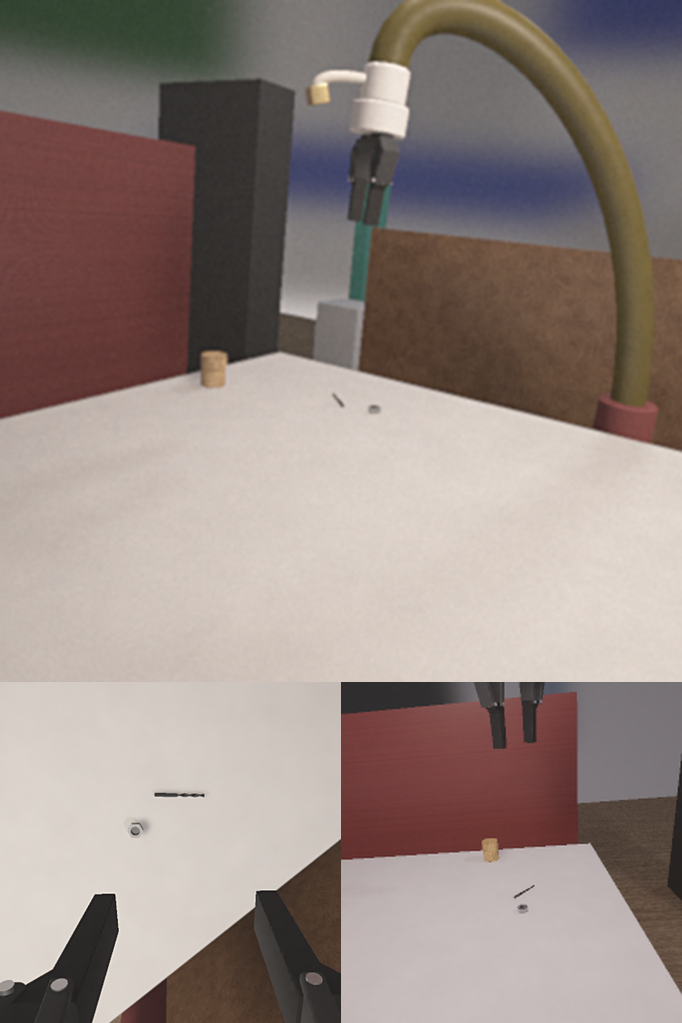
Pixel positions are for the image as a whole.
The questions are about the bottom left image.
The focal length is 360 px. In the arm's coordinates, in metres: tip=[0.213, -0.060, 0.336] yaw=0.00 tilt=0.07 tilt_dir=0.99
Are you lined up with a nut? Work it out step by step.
Nut: pixel (135, 834)
Where the gripper would land: (175, 803)
Gap right in the picture ≈ -0.048 m
Gap up in the picture ≈ -0.036 m
Picture right, in the arm's axes = (cos(yaw), sin(yaw)) = (cos(0.00), sin(0.00)) = (1.000, 0.000)
Picture up, in the arm's axes = (-sin(yaw), cos(yaw)) = (0.000, 1.000)
Move = gap right · picture right + gap up · picture up = -0.048 · (1.000, 0.000) + (-0.036) · (0.000, 1.000) = (-0.048, -0.036) m
New position = tip + move = (0.213, -0.060) + (-0.048, -0.036) = (0.165, -0.096) m
Distance to move = √((-0.048)² + (-0.036)²) = 0.060 m
Lined up (within 0.02 m)? 0.060 ≥ 0.02, so no
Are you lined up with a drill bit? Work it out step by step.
Drill bit: pixel (176, 794)
Where the gripper would land: (175, 803)
Gap right in the picture ≈ 0.002 m
Gap up in the picture ≈ 0.010 m
Picture right, in the arm's axes = (cos(yaw), sin(yaw)) = (cos(0.00), sin(0.00)) = (1.000, 0.000)
Picture up, in the arm's axes = (-sin(yaw), cos(yaw)) = (0.000, 1.000)
Move = gap right · picture right + gap up · picture up = 0.002 · (1.000, 0.000) + 0.010 · (0.000, 1.000) = (0.002, 0.010) m
New position = tip + move = (0.213, -0.060) + (0.002, 0.010) = (0.215, -0.050) m
Distance to move = √(0.002² + 0.010²) = 0.010 m
Lined up (within 0.02 m)? 0.010 < 0.02, so yes
